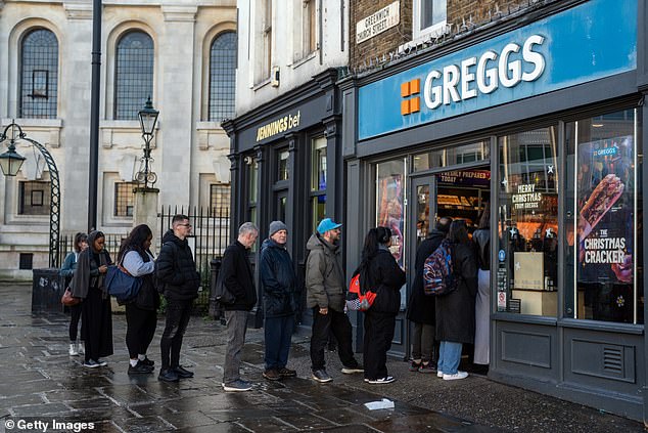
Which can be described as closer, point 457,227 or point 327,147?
point 457,227

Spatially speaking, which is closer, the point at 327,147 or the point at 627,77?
the point at 627,77

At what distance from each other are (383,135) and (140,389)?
16.2 ft

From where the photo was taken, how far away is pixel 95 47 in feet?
56.7

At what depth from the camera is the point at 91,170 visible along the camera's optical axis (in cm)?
1702

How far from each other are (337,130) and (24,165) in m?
21.5

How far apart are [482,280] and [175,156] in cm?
2236

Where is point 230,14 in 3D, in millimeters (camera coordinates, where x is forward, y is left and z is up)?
(31141, 3605, 7763)

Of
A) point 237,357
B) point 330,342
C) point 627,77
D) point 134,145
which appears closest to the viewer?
point 627,77

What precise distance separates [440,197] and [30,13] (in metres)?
25.3

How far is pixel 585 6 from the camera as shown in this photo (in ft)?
26.2

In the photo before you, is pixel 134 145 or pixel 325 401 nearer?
pixel 325 401

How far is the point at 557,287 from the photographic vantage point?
8508mm

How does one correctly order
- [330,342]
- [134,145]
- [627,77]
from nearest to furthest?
[627,77] → [330,342] → [134,145]

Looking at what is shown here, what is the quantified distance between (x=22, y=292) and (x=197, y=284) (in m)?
18.2

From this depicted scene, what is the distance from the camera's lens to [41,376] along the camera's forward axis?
9.78m

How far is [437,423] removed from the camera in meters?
7.36

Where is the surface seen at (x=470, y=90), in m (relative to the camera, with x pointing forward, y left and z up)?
(9.72, -1.76, 1.51)

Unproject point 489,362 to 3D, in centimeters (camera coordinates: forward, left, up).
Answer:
(945, -193, -171)

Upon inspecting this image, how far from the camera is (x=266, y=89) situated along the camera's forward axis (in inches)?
634

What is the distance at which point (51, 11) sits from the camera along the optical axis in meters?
31.5

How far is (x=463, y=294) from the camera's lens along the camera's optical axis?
9.38 meters

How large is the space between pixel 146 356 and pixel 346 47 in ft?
18.4
